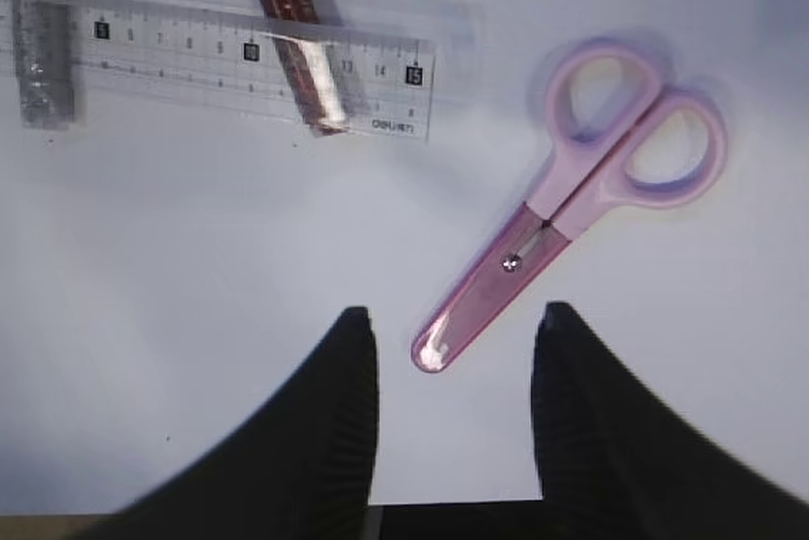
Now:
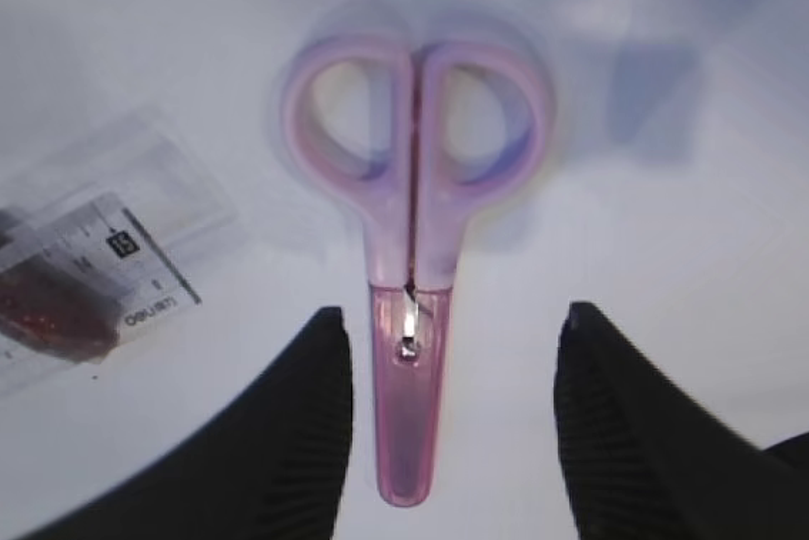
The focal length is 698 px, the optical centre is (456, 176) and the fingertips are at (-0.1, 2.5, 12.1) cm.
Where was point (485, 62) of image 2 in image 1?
[702, 120]
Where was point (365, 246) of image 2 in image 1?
[540, 177]
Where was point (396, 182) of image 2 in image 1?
[593, 154]
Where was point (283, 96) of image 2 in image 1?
[565, 58]
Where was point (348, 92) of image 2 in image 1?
[603, 80]
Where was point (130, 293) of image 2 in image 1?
[391, 107]
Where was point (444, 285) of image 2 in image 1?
[569, 236]
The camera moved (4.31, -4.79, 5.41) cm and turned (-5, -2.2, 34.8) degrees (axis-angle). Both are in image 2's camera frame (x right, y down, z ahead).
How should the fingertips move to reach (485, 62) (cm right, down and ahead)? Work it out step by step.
In image 1: (702, 120)
Lens distortion: small
Corrected for the turn = (702, 120) rotated by (5, 2.2, -34.8) degrees = (639, -83)
Shift in x = 639 − 485 = 154 px
Pixels from centre = 639 − 456 = 183 px
Depth = (focal length × move right − pixels from centre × move ahead) / shift = (698 × 4.31 − 183 × 5.41) / 154 = (3008.38 − 990.03) / 154 = 2018.35 / 154 = 13.1 cm
Right of the camera = (x − centre x) × depth / focal length = (485 − 456) × 13.1 / 698 = 0.5 cm
Down from the camera = (y − centre y) × depth / focal length = (62 − 176) × 13.1 / 698 = -2.1 cm
From the fingertips = (right, down, depth) − fingertips = (0.5, -2.1, 13.1) − (-0.1, 2.5, 12.1) = (0.6, -4.6, 1.0) cm
Would the fingertips close on that exact spot? no
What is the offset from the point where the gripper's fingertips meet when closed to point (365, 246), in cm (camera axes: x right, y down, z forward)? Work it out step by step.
In image 1: (540, 177)
Lens distortion: small
Corrected for the turn = (540, 177) rotated by (5, 2.2, -34.8) degrees = (534, 63)
Shift in y = 63 − 246 = -183 px
Pixels from centre = 63 − 176 = -113 px
Depth = (focal length × move down − pixels from centre × move ahead) / shift = (698 × (-4.79) − (-113) × 5.41) / (-183) = (-3343.42 − (-611.33)) / (-183) = -2732.09 / (-183) = 14.9 cm
Right of the camera = (x − centre x) × depth / focal length = (365 − 456) × 14.9 / 698 = -1.9 cm
Down from the camera = (y − centre y) × depth / focal length = (246 − 176) × 14.9 / 698 = 1.5 cm
From the fingertips = (right, down, depth) − fingertips = (-1.9, 1.5, 14.9) − (-0.1, 2.5, 12.1) = (-1.8, -1.0, 2.8) cm
Would the fingertips close on that exact spot? no
